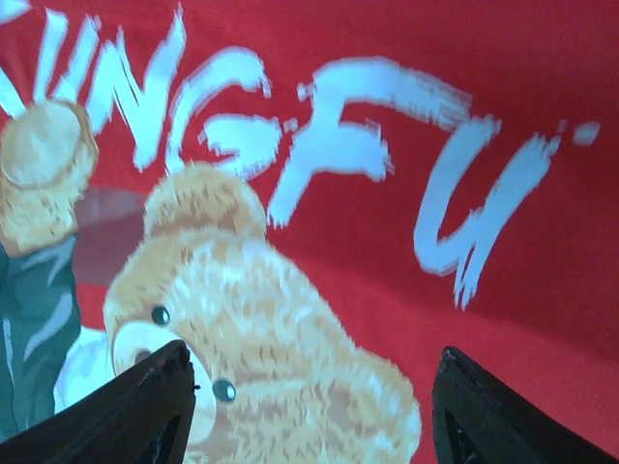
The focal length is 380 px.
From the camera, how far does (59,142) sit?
155 mm

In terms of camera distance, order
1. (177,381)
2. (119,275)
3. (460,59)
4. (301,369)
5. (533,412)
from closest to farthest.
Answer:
(533,412) < (177,381) < (460,59) < (301,369) < (119,275)

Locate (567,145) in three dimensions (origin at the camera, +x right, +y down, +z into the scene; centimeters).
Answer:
(6.9, -2.3, 10.0)

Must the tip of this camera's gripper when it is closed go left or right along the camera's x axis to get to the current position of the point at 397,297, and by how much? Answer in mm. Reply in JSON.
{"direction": "right", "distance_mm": 26}

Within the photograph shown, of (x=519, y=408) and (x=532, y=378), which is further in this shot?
(x=532, y=378)

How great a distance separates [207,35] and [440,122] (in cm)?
8.5

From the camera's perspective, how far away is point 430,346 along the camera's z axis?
0.12 m

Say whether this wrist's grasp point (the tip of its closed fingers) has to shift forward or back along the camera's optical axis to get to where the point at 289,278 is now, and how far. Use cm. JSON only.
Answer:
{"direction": "forward", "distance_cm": 3.4}

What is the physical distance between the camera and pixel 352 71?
117 millimetres

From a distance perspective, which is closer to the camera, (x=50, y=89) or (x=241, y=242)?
(x=241, y=242)

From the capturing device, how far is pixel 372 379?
0.12 metres

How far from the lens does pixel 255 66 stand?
0.13m

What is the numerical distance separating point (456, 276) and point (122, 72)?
141 millimetres

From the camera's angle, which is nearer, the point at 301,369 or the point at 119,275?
the point at 301,369

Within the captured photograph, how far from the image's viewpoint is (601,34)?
0.09 meters

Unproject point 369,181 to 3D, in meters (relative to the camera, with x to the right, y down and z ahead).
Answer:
(0.019, -0.015, 0.119)

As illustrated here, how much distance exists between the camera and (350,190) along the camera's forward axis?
0.397 feet

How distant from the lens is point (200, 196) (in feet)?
0.45

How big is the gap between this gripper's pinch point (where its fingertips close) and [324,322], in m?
0.03

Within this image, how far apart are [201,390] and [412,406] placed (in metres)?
0.08

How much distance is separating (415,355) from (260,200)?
0.07 m

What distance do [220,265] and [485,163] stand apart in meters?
0.09

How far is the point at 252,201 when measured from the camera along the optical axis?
0.433 ft

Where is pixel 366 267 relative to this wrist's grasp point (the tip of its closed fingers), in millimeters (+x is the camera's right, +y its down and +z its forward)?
(17, -21, 26)

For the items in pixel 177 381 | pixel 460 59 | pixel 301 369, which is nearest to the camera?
pixel 177 381

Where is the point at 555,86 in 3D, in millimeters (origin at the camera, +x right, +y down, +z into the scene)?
(65, -38, 99)

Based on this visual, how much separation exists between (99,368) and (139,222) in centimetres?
6.7
